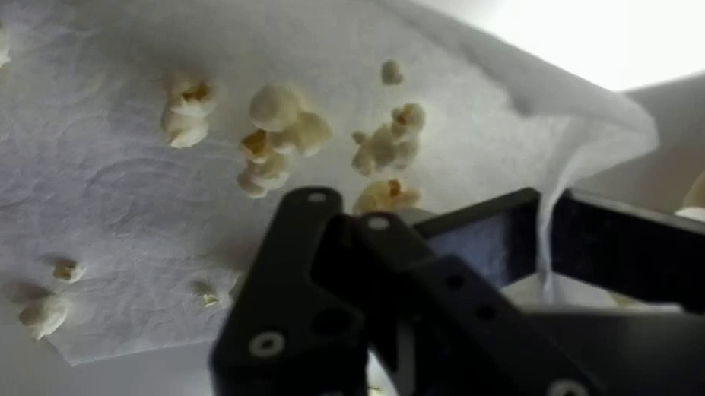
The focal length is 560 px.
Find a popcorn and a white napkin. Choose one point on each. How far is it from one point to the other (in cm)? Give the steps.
Popcorn: at (42, 315), depth ≈ 24.0 cm
White napkin: at (130, 1), depth ≈ 16.1 cm
Difference across the image ≈ 14.2 cm
Depth difference = 24.0 − 16.1 = 7.9 cm
Distance = √(difference across the image² + depth difference²) = √(14.2² + 7.9²) = 16.2 cm
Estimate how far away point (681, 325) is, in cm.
8.9
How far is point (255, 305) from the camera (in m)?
0.094
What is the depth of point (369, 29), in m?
0.166
